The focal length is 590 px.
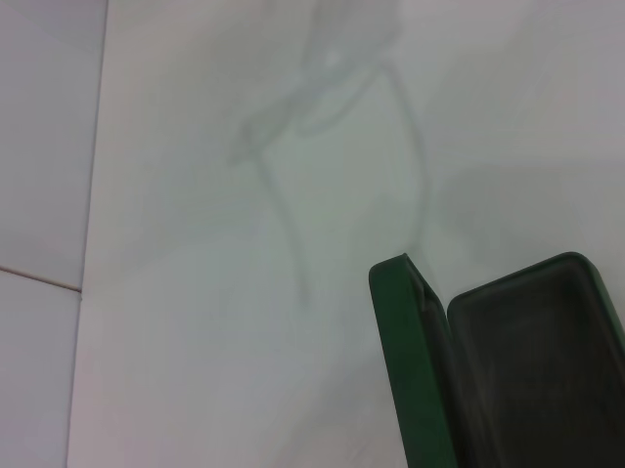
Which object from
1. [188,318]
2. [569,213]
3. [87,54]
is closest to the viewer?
[569,213]

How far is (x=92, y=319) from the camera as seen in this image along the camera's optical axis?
18.08 inches

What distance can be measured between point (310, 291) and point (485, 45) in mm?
164

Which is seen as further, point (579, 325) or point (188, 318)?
point (188, 318)

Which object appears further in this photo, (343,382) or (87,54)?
(87,54)

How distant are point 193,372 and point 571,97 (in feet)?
0.867

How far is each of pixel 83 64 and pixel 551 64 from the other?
17.82 inches

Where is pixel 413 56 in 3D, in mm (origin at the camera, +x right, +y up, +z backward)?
(59, 104, -351)

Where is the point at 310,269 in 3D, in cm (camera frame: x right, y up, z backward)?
(-0.1, -2.0, -34.4)

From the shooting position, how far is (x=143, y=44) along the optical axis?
0.567 metres

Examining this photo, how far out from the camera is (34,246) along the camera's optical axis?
0.464 m

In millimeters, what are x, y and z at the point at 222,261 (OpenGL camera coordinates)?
(-60, -18, -393)

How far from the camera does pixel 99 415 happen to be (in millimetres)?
418

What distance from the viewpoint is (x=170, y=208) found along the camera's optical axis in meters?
0.449

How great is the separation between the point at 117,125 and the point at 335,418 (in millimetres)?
358

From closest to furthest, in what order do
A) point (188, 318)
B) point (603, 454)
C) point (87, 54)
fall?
point (603, 454), point (188, 318), point (87, 54)

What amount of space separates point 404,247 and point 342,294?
43 mm

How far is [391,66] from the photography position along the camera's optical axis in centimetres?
35.9

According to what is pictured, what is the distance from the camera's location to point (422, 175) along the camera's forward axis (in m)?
0.318

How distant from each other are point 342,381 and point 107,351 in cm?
21.2

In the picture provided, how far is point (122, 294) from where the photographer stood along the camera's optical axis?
448 millimetres

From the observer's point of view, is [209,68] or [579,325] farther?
[209,68]

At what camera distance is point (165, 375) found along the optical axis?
390mm
